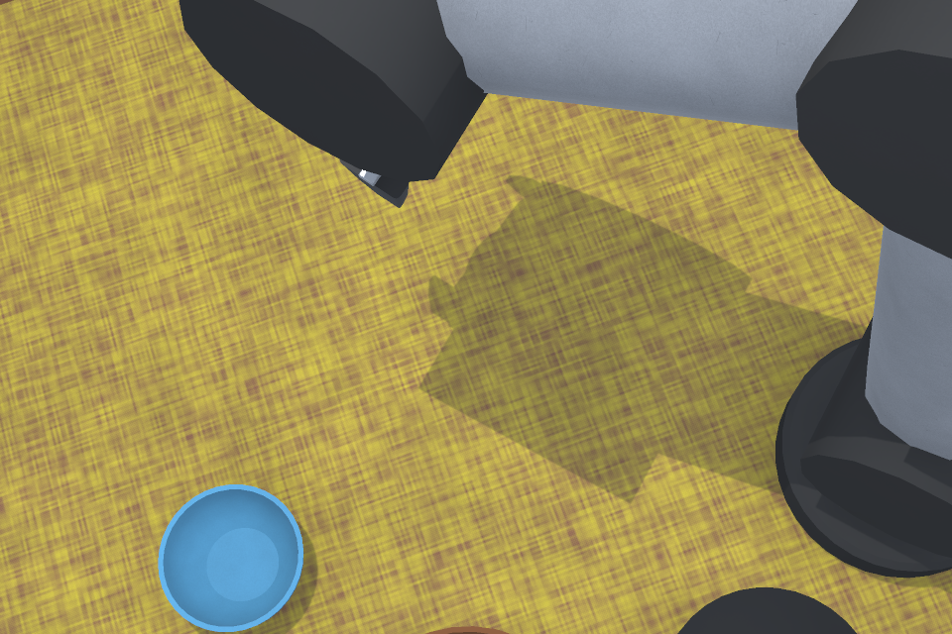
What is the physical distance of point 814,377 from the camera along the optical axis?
774mm

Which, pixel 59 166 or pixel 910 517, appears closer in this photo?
pixel 910 517

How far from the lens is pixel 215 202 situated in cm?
87.4

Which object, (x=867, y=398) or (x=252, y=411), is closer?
(x=867, y=398)

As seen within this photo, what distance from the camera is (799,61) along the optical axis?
14.89 inches

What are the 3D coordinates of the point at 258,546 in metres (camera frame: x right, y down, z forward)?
(-0.130, 0.137, 0.796)

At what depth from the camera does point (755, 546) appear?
0.780 meters

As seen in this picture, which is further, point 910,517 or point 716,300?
point 716,300

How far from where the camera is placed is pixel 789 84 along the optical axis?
386mm

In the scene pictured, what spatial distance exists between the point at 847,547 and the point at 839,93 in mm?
442

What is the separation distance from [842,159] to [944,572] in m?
0.454

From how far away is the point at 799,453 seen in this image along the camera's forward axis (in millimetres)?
761

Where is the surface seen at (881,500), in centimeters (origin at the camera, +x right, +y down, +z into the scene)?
(20.4, 9.3, 67.0)

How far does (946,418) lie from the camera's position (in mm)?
578

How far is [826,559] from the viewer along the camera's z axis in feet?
2.544

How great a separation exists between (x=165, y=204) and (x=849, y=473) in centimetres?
47.2

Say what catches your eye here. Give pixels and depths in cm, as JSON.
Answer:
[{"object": "bowl", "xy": [230, 558], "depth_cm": 79.5}]

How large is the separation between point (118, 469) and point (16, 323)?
0.122 meters
